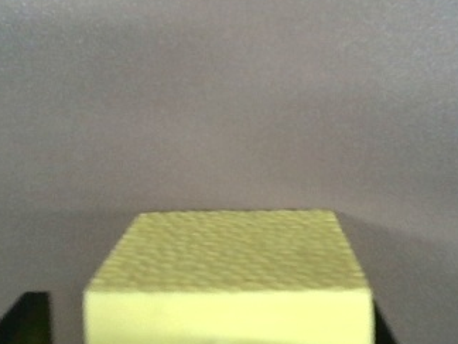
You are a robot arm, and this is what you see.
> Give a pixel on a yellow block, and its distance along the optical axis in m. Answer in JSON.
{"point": [225, 307], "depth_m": 0.10}
